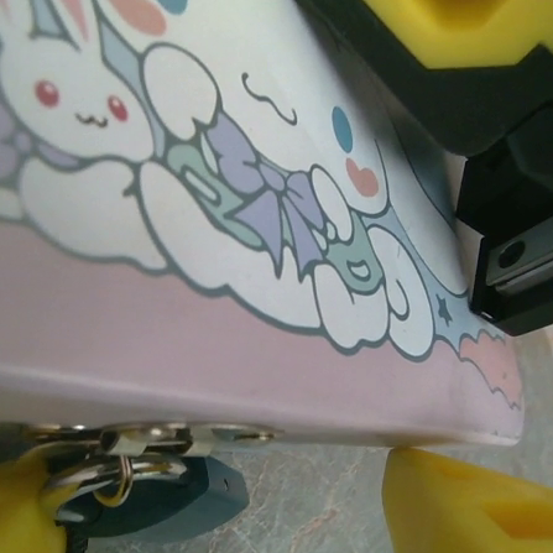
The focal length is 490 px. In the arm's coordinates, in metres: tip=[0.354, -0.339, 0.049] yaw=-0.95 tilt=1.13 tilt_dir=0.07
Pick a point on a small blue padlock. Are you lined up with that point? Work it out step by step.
Small blue padlock: pixel (168, 494)
Spot straight below the gripper: (237, 470)
Error right in the picture ≈ -0.015 m
Error up in the picture ≈ -0.004 m
Picture right, in the arm's axes = (cos(yaw), sin(yaw)) = (cos(-0.95), sin(-0.95)) = (0.582, -0.813)
Picture up, in the arm's axes = (-sin(yaw), cos(yaw)) = (0.813, 0.582)
Move = error right * picture right + error up * picture up = -0.015 * (0.582, -0.813) + (-0.004) * (0.813, 0.582) = (-0.012, 0.010) m
New position = tip + move = (0.354, -0.339) + (-0.012, 0.010) = (0.342, -0.329) m
Distance to move = sqrt((-0.012)^2 + 0.010^2) = 0.016 m
Lined up (within 0.02 m)? 0.016 < 0.02, so yes
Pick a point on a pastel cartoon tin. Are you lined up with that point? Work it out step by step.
Pastel cartoon tin: pixel (89, 302)
Spot straight below the gripper: (237, 470)
Error right in the picture ≈ -0.056 m
Error up in the picture ≈ 0.007 m
Picture right, in the arm's axes = (cos(yaw), sin(yaw)) = (cos(-0.95), sin(-0.95)) = (0.582, -0.813)
Picture up, in the arm's axes = (-sin(yaw), cos(yaw)) = (0.813, 0.582)
Move = error right * picture right + error up * picture up = -0.056 * (0.582, -0.813) + 0.007 * (0.813, 0.582) = (-0.027, 0.050) m
New position = tip + move = (0.354, -0.339) + (-0.027, 0.050) = (0.327, -0.289) m
Distance to move = sqrt((-0.027)^2 + 0.050^2) = 0.057 m
Lined up (within 0.02 m)? 0.057 >= 0.02, so no
